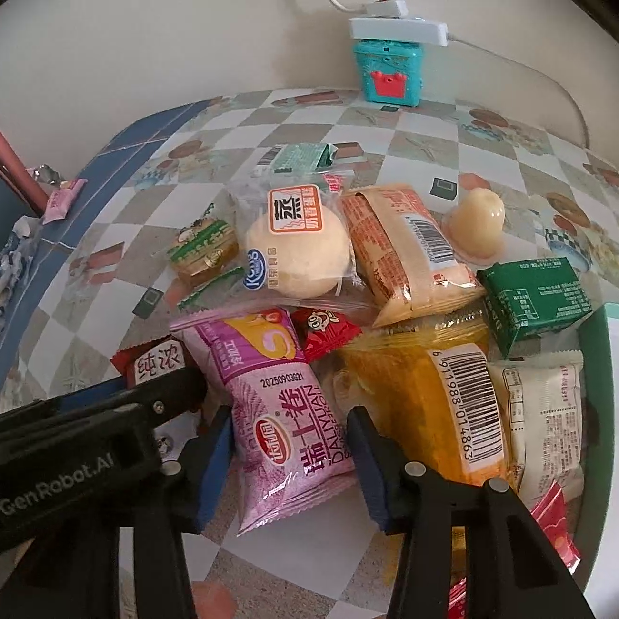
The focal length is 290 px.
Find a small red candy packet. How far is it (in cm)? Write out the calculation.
Location: (324, 332)
Edge pixels: (315, 309), (335, 349)
Size in the image = √((335 − 315)² + (349 − 309)²) = 45 px
Real size ≈ 2.3 cm
Depth = focal length × real size ÷ size in the image = 290 × 2.3 ÷ 45 = 14.8 cm
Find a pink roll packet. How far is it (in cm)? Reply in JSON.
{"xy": [293, 452], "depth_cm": 10.1}
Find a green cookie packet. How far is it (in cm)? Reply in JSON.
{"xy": [534, 297], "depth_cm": 11.2}
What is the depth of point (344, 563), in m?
0.107
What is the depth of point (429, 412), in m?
0.091
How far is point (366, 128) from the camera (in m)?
0.241
